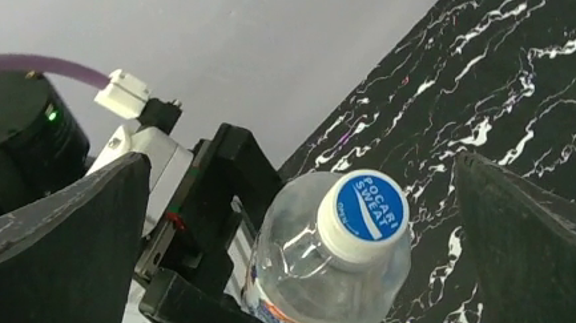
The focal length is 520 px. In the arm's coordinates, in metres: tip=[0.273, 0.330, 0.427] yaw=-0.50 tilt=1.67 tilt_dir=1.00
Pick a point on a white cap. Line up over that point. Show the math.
White cap: pixel (363, 214)
Going straight down, the gripper lands at: (400, 246)
Error right in the image ≈ -0.007 m
Error up in the image ≈ 0.011 m
Image right, in the arm's axes = (cos(yaw), sin(yaw)) = (cos(-0.50), sin(-0.50)) = (0.878, -0.479)
Image up, in the arm's axes = (-sin(yaw), cos(yaw)) = (0.479, 0.878)
Move = error right * image right + error up * image up = -0.007 * (0.878, -0.479) + 0.011 * (0.479, 0.878) = (-0.001, 0.013) m
Goal = tip + move = (0.273, 0.330) + (-0.001, 0.013) = (0.272, 0.343) m
Distance to move = sqrt((-0.001)^2 + 0.013^2) = 0.013 m
Lined up to begin with (within 0.02 m)? 0.013 < 0.02, so yes
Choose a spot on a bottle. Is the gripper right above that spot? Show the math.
Bottle: pixel (327, 269)
Going straight down, the gripper lands at: (400, 246)
Error right in the image ≈ -0.036 m
Error up in the image ≈ 0.008 m, ignoring height (the point only appears below the landing spot because of the viewpoint)
Image right, in the arm's axes = (cos(yaw), sin(yaw)) = (cos(-0.50), sin(-0.50)) = (0.878, -0.479)
Image up, in the arm's axes = (-sin(yaw), cos(yaw)) = (0.479, 0.878)
Move = error right * image right + error up * image up = -0.036 * (0.878, -0.479) + 0.008 * (0.479, 0.878) = (-0.028, 0.024) m
Goal = tip + move = (0.273, 0.330) + (-0.028, 0.024) = (0.245, 0.354) m
Distance to move = sqrt((-0.028)^2 + 0.024^2) = 0.037 m
Lined up (within 0.02 m)? 0.037 >= 0.02, so no
